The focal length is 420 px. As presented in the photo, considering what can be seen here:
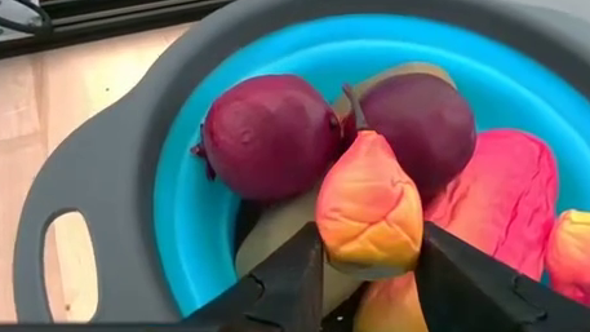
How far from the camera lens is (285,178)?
142 mm

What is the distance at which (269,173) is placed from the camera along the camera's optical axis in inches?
5.54

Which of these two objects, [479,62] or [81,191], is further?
[479,62]

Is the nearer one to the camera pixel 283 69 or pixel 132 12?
pixel 283 69

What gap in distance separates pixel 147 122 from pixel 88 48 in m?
0.41

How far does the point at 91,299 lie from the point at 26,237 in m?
0.23

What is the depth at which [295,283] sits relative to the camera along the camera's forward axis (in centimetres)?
7.2

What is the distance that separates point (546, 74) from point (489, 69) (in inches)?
0.98

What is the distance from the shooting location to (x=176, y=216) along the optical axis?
0.457 feet

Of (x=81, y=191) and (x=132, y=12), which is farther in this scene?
(x=132, y=12)

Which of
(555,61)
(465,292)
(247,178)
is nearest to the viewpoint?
(465,292)

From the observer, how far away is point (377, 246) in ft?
0.30

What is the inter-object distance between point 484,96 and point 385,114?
0.09m

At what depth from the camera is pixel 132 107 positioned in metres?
0.14

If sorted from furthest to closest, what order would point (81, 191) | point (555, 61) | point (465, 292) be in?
1. point (555, 61)
2. point (81, 191)
3. point (465, 292)

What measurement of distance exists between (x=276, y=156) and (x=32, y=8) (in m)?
0.48

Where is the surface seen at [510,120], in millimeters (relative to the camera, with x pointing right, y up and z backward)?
(103, 22, -192)

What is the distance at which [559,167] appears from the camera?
17.3 cm

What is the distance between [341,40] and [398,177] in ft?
0.37

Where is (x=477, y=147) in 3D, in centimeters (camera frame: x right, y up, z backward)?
(7.4, 0.7, -16.5)

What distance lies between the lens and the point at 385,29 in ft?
0.66

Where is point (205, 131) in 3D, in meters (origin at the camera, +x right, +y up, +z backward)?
(-0.030, 0.012, -0.144)

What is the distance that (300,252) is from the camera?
0.281ft
